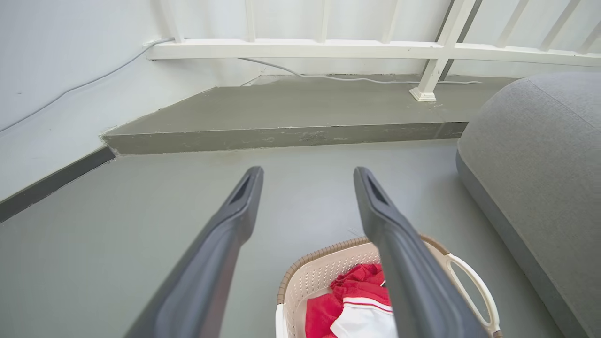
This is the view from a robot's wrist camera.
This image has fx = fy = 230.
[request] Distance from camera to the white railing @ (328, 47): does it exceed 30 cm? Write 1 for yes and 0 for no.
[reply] 1
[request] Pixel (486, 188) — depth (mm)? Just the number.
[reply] 474
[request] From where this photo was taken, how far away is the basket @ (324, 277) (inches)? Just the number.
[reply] 15.5
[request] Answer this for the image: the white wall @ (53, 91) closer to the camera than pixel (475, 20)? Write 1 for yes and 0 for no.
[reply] 1
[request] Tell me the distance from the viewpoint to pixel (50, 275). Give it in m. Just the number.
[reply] 0.413
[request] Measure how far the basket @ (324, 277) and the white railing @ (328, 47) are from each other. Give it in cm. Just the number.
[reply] 55.3
